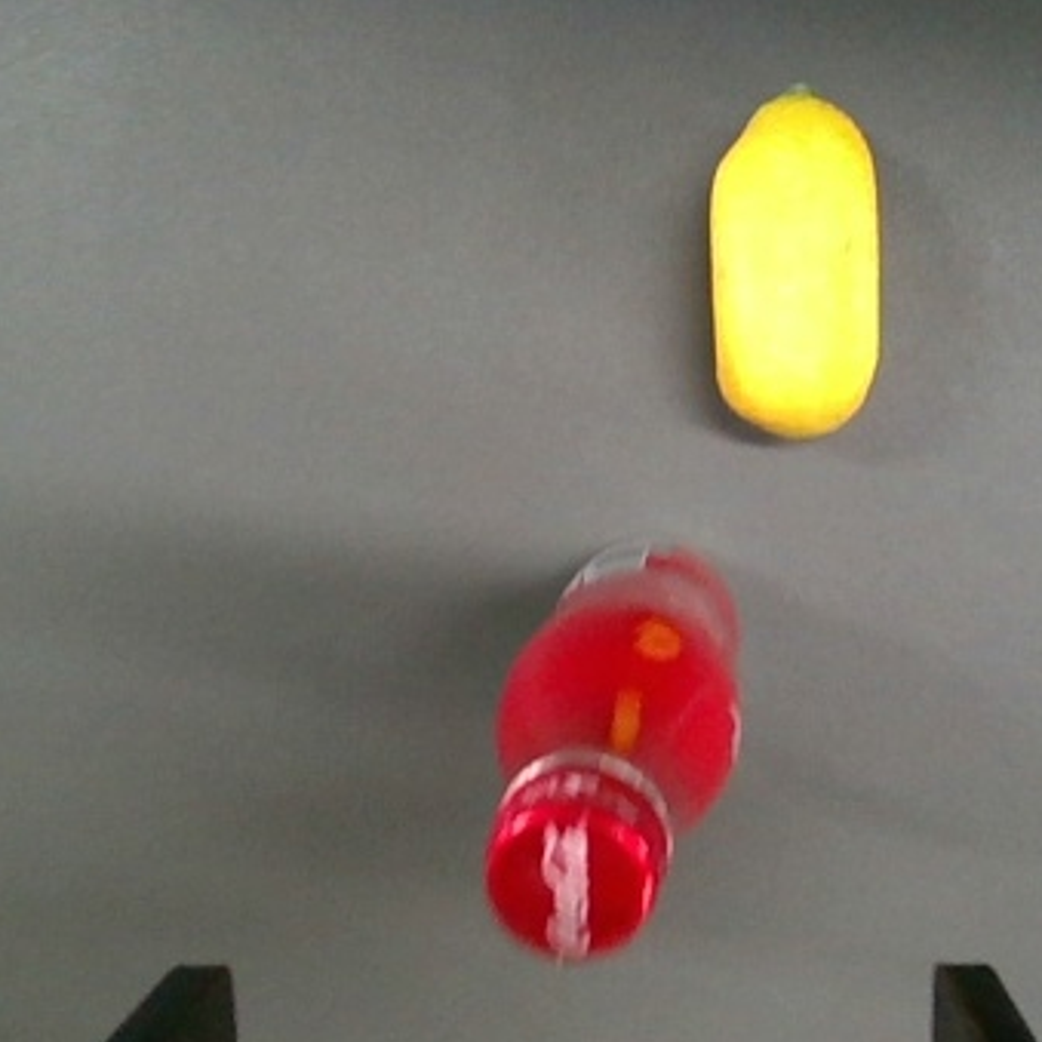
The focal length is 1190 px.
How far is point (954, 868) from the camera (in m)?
0.354
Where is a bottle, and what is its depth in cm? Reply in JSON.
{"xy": [619, 702], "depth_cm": 21.2}
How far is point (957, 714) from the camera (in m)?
0.345
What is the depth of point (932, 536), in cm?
33.6
